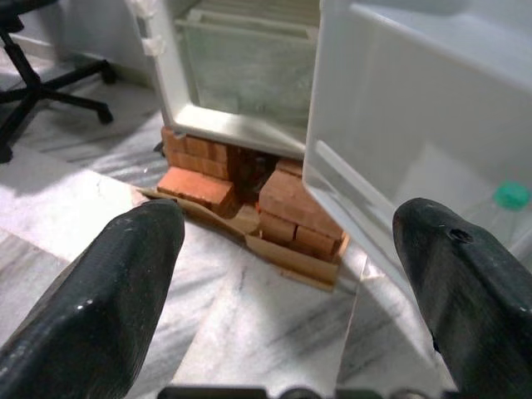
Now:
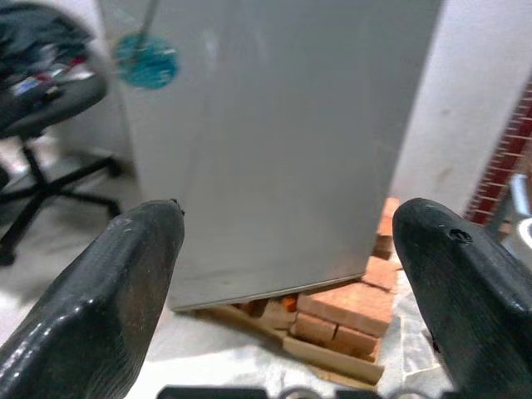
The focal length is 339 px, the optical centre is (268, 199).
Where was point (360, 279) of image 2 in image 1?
hidden
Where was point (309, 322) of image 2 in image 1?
[271, 223]
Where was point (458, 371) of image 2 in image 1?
on the gripper
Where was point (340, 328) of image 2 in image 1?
[299, 229]
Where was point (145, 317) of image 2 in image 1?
on the gripper
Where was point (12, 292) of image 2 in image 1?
[8, 185]
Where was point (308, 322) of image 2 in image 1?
[270, 223]
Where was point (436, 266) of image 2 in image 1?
on the gripper
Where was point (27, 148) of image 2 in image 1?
[10, 46]
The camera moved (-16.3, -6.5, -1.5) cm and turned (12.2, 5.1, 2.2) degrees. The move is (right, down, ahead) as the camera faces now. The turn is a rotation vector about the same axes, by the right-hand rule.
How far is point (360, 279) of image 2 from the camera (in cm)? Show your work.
In image 1: hidden, so can't triangulate
Depth ≈ 83.7 cm
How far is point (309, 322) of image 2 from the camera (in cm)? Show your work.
In image 1: (271, 223)
Lens distortion: small
Corrected for the turn = (271, 223) rotated by (-12.2, -5.1, -2.2) degrees = (243, 298)
Parallax in x = 243 - 309 = -66 px
Pixels from centre = 243 - 268 = -25 px
Depth = (focal length * move right - pixels from centre * move ahead) / parallax = (339 * (-16.3) - (-25) * (-1.5)) / (-66) = (-5525.7 - 37.5) / (-66) = -5563.2 / (-66) = 84.3 cm
